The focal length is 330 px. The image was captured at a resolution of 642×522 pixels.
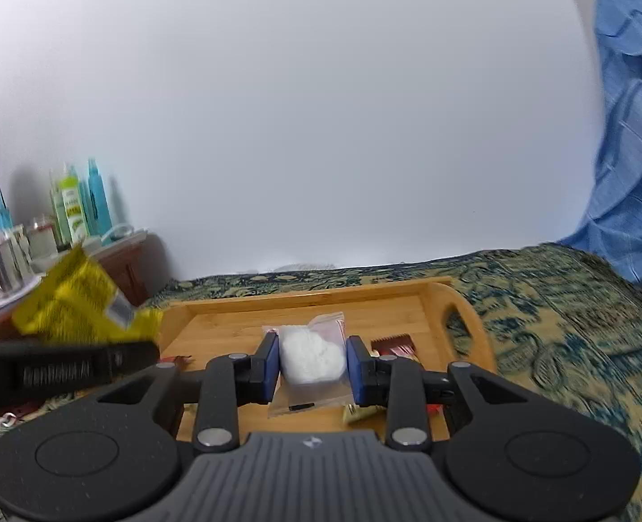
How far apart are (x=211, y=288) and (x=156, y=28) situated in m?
0.606

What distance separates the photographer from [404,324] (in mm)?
340

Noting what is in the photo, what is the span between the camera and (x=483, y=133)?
0.540m

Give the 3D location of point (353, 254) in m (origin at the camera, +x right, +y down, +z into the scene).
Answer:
(0.064, -0.013, 0.654)

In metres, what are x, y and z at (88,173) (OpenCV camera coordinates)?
(-0.544, -0.205, 0.627)

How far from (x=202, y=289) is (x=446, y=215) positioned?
1.573ft

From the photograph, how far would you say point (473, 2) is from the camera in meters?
0.451

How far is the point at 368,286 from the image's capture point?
413mm

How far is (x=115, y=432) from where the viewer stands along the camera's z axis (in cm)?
5.0

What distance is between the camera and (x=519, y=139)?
529 mm

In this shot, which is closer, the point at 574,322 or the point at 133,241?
the point at 574,322

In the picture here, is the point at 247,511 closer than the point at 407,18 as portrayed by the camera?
Yes

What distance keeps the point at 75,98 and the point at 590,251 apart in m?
1.242

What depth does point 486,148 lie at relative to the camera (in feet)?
1.797

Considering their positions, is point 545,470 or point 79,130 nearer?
point 545,470

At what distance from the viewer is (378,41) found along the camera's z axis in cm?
51.6

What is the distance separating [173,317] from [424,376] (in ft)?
1.290

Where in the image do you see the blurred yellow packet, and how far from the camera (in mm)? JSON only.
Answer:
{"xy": [80, 302], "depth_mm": 155}
